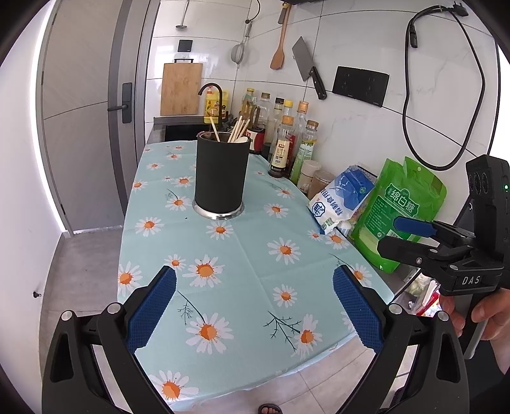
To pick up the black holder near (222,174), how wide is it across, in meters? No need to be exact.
Best guess: 0.10 meters.
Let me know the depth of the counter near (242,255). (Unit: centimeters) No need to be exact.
Somewhere near 34 centimeters.
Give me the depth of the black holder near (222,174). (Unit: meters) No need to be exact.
Maybe 0.36 meters.
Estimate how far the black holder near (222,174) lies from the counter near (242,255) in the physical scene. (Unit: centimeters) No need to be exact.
It comes to 15 centimeters.
